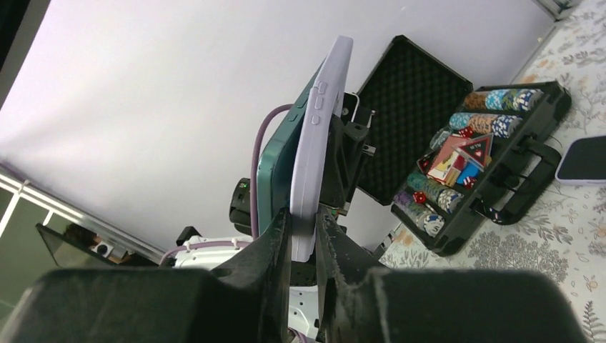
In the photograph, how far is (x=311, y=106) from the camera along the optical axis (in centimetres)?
14.8

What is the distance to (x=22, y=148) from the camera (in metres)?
0.732

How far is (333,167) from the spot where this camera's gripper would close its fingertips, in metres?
0.084

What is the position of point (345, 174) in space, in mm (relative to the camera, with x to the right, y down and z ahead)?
(33, -1, 261)

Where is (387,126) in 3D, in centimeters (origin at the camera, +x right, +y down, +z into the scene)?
(18.6, -11.0, 70.3)

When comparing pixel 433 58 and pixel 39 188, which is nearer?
pixel 433 58

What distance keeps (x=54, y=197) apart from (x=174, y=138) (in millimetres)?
334

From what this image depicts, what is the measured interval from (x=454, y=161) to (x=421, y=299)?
0.581 meters

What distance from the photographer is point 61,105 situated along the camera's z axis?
27.90 inches

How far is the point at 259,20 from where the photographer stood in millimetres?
680

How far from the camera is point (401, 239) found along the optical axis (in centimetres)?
69.8

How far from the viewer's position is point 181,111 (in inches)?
28.60

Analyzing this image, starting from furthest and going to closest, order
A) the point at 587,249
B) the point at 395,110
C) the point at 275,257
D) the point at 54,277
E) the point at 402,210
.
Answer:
the point at 395,110 → the point at 402,210 → the point at 587,249 → the point at 275,257 → the point at 54,277

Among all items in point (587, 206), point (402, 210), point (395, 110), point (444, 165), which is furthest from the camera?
point (395, 110)

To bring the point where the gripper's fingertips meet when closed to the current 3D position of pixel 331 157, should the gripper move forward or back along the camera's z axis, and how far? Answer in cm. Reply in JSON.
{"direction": "forward", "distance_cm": 6.9}

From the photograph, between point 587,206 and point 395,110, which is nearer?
point 587,206

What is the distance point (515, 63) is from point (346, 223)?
0.564 metres

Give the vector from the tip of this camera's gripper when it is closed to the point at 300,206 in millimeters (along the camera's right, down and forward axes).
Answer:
(-2, -5, -18)

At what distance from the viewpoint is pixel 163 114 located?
727mm

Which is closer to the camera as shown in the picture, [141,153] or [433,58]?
[433,58]

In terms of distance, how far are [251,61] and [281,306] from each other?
2.273 feet

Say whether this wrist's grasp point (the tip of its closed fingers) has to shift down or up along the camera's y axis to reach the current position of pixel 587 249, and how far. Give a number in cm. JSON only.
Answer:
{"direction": "down", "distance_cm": 7.0}

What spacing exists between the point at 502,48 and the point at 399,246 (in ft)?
1.720

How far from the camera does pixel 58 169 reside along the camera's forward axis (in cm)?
75.0

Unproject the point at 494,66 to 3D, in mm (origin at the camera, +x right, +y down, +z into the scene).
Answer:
(450, -258, 728)

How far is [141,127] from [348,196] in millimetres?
639

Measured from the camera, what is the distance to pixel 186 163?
29.99 inches
